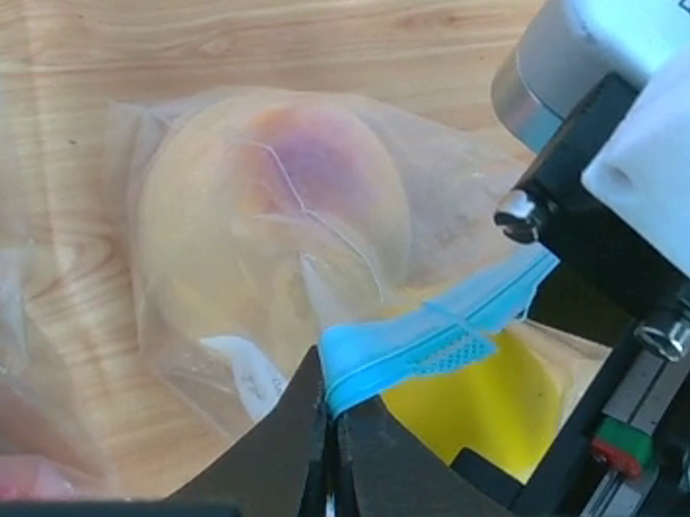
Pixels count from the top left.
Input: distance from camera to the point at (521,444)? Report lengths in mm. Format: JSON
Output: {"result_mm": 224}
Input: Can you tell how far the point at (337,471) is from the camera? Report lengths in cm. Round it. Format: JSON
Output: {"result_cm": 10}
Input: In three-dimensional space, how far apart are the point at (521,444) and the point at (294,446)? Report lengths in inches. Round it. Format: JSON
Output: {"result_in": 6}
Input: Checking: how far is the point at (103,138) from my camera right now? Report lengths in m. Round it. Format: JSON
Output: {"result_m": 0.25}
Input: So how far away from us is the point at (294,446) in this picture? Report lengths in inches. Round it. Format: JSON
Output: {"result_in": 4}
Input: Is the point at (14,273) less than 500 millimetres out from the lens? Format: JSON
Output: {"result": true}
